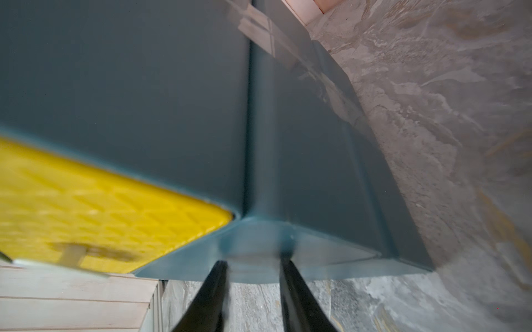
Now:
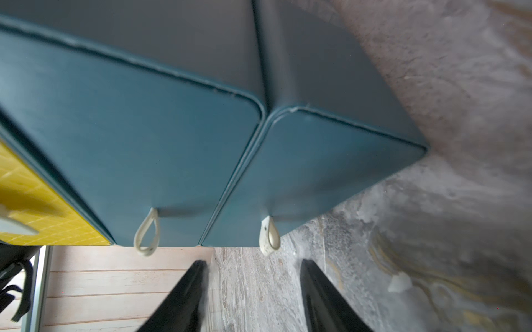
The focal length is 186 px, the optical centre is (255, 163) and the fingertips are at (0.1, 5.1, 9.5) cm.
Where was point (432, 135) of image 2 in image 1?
[432, 256]
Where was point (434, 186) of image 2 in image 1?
[430, 291]
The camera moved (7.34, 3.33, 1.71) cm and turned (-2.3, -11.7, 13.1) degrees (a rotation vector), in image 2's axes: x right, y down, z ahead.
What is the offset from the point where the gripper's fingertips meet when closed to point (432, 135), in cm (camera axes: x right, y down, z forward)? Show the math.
Match in image 1: (432, 256)
Lens distortion: small
Without the rotation = (432, 256) rotated by (2.3, 11.7, -13.1) degrees = (541, 213)
Shift in x = 541 - 432 = 109 px
Pixels from centre = 541 - 255 = 286 px
Depth = (focal length × move right - pixels from centre × move ahead) / shift = (186 × 7.34 - 286 × 1.71) / 109 = (1365.24 - 489.06) / 109 = 876.18 / 109 = 8.0 cm
Right of the camera = (x - centre x) × depth / focal length = (432 - 255) × 8.0 / 186 = 7.6 cm
Down from the camera = (y - centre y) × depth / focal length = (135 - 163) × 8.0 / 186 = -1.2 cm
Offset = (right, down, depth) - fingertips = (7.6, -1.2, 8.0) - (0.1, 5.1, 9.5) = (7.5, -6.3, -1.5) cm
Between the fingers? no
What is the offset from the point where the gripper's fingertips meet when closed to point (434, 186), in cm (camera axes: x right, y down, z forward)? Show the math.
Match in image 1: (430, 291)
Lens distortion: small
Without the rotation = (430, 291) rotated by (2.3, 11.7, -13.1) degrees = (547, 256)
Shift in x = 547 - 434 = 113 px
Pixels from centre = 547 - 255 = 292 px
Depth = (focal length × move right - pixels from centre × move ahead) / shift = (186 × 7.34 - 292 × 1.71) / 113 = (1365.24 - 499.32) / 113 = 865.92 / 113 = 7.7 cm
Right of the camera = (x - centre x) × depth / focal length = (434 - 255) × 7.7 / 186 = 7.4 cm
Down from the camera = (y - centre y) × depth / focal length = (186 - 163) × 7.7 / 186 = 1.0 cm
Offset = (right, down, depth) - fingertips = (7.4, 1.0, 7.7) - (0.1, 5.1, 9.5) = (7.3, -4.1, -1.8) cm
Between the fingers? no
